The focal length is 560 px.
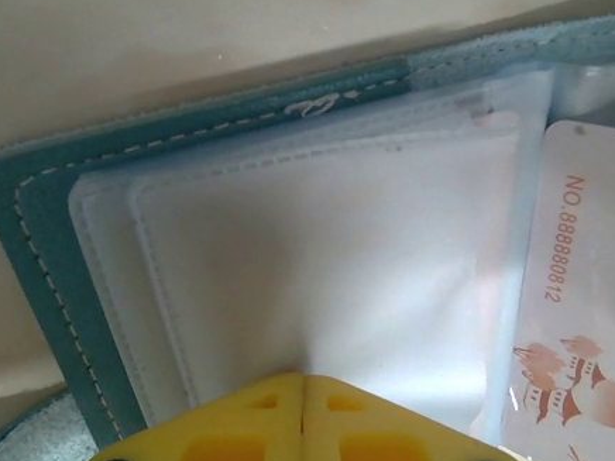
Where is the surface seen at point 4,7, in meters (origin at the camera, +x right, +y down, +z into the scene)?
(-0.033, -0.024, 0.059)

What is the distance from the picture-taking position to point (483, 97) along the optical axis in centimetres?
8.2

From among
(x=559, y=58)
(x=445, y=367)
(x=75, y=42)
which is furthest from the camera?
(x=445, y=367)

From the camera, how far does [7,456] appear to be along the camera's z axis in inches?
3.34

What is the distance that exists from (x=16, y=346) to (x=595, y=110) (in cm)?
9.7

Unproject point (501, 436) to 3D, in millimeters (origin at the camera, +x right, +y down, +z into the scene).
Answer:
(42, 44, 121)

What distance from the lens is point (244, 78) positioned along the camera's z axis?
0.238 feet

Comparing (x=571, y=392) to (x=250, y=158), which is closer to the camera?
(x=250, y=158)

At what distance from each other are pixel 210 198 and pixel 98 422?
40mm

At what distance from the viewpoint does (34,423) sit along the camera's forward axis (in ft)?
0.28

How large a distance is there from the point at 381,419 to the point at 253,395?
19 millimetres

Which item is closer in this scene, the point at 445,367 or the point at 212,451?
the point at 212,451

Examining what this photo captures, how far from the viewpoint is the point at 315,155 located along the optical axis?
0.08m

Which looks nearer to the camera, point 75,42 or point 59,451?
point 75,42

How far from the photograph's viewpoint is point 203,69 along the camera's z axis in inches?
2.76

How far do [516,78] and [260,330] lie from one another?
2.15 inches

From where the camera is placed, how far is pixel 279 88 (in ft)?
0.24

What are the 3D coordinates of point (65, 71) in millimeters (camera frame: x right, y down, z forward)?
(-29, -19, 64)

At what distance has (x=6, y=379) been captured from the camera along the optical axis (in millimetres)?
84

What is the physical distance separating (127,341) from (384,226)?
41 mm

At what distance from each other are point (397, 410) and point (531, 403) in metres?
0.05

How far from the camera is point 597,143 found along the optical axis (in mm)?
85

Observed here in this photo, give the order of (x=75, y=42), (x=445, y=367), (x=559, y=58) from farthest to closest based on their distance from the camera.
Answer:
(x=445, y=367), (x=559, y=58), (x=75, y=42)
